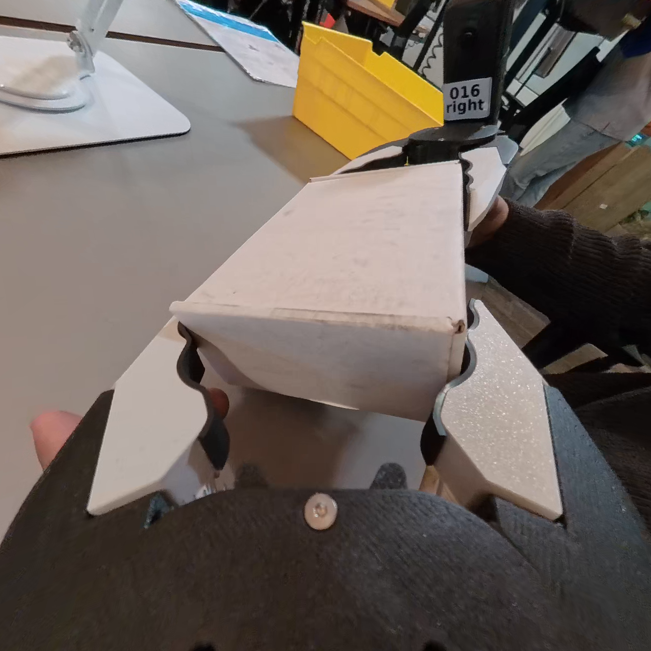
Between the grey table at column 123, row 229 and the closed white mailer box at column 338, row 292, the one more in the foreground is the closed white mailer box.
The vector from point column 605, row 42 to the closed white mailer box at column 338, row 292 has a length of 414.7 cm.
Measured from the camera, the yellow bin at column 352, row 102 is 37.4 cm away.
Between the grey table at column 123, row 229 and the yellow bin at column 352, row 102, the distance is 34.5 cm.
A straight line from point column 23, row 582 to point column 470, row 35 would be 33.4 cm long.
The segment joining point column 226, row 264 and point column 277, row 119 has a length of 40.6 cm.
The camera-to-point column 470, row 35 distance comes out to 19.9 cm.
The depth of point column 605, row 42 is 238.0 cm.
